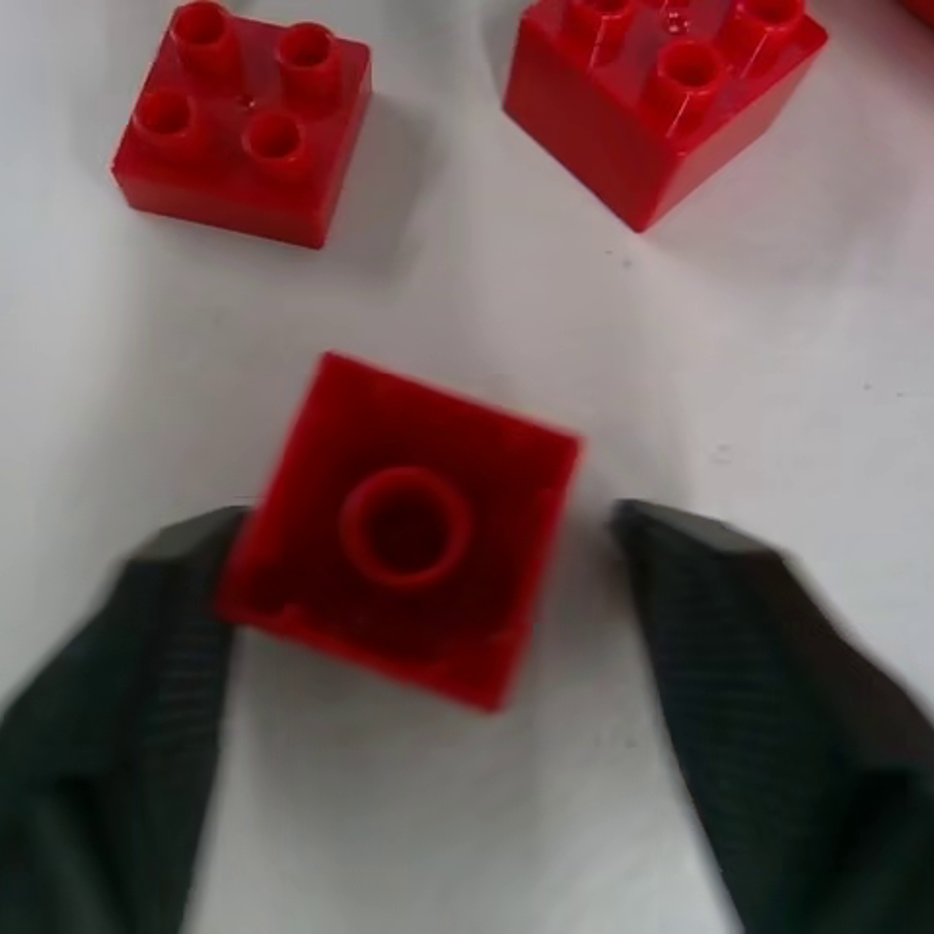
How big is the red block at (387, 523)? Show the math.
Physical size ≈ 3.3 cm
Edges: (272, 483), (540, 577)
Apparent size = √((540 − 272)² + (577 − 483)²) = 284 px
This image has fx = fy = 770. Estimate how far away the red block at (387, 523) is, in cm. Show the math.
Depth = focal length × physical size ÷ apparent size = 770 × 3.3 ÷ 284 = 8.9 cm
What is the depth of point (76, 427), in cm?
11.6
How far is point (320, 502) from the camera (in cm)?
9.5
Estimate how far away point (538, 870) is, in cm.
9.6
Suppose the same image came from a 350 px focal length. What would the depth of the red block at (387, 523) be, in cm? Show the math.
Depth = focal length × physical size ÷ apparent size = 350 × 3.3 ÷ 284 = 4.1 cm
